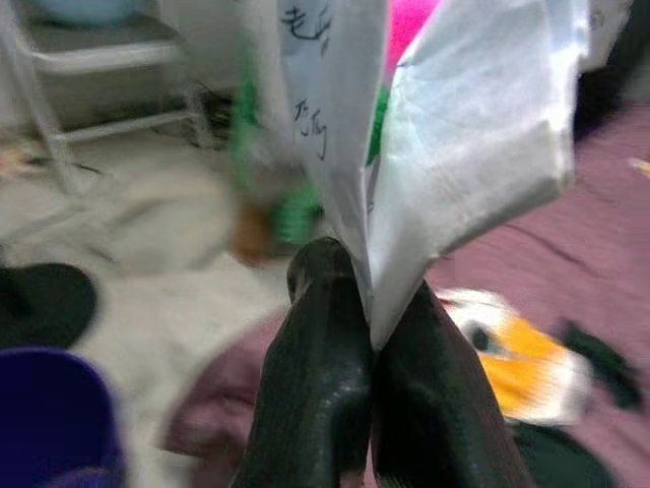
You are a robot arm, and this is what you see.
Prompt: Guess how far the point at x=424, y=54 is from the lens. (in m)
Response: Approximately 0.062 meters.

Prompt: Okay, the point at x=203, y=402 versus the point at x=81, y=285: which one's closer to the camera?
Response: the point at x=203, y=402

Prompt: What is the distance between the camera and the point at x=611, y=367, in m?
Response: Somewhere near 0.431 meters.

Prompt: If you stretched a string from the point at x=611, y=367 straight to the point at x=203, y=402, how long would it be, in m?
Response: It comes to 0.427 meters.

